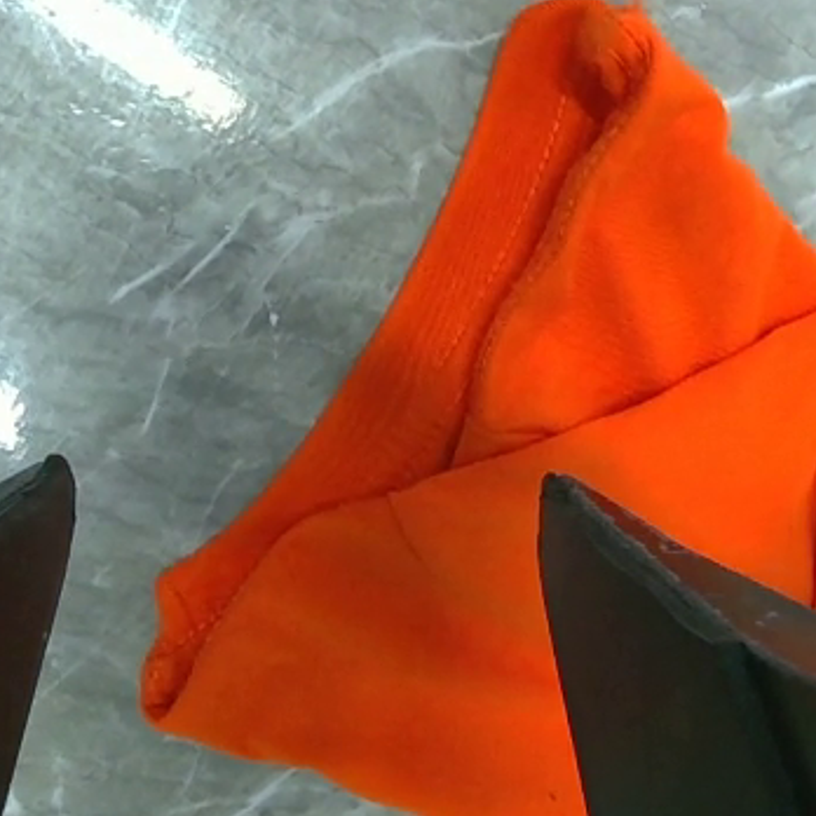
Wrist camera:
Question: In this wrist-cam shot, is the orange cloth at pixel (610, 317) on the left or the right side of the fingers?
Answer: Right!

Question: How deep is the orange cloth at pixel (610, 317) relative to the fingertips, in the gripper's pointing direction?
Answer: Approximately 79 millimeters.

